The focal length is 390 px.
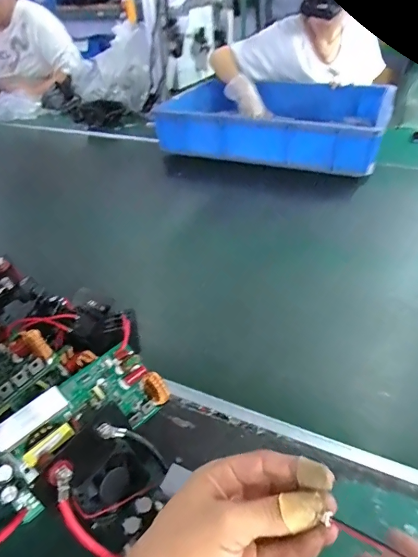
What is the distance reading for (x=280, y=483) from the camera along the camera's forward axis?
0.844 feet

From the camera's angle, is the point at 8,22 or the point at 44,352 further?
the point at 8,22

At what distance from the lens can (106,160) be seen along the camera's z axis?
1.547m

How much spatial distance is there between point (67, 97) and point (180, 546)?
158.5 centimetres

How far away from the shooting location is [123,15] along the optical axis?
1.582 m

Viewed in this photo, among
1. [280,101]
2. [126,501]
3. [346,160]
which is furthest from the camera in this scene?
[280,101]

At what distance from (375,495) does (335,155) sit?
0.753 m

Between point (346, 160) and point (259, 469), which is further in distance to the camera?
point (346, 160)

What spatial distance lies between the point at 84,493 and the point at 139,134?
129.3 cm

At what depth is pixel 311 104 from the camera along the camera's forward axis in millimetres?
1207

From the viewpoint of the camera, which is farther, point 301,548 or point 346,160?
point 346,160

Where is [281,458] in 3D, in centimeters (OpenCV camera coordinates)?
(4.9, 12.2, 26.0)

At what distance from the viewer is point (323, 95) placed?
1.182 m

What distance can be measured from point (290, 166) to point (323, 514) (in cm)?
88.0

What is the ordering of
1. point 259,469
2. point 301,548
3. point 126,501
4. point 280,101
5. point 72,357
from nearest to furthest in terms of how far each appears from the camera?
point 301,548, point 259,469, point 126,501, point 72,357, point 280,101

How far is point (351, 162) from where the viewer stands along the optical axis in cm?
92.2

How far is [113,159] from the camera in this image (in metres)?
1.520

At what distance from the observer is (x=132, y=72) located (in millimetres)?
1388

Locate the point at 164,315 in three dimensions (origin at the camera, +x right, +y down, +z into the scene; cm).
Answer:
(-16.1, 13.5, 139.6)

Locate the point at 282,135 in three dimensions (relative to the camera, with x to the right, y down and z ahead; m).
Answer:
(0.179, -0.348, 0.937)

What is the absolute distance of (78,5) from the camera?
224.1 cm

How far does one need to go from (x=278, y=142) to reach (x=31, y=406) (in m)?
0.809

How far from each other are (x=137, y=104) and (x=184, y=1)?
47.3cm
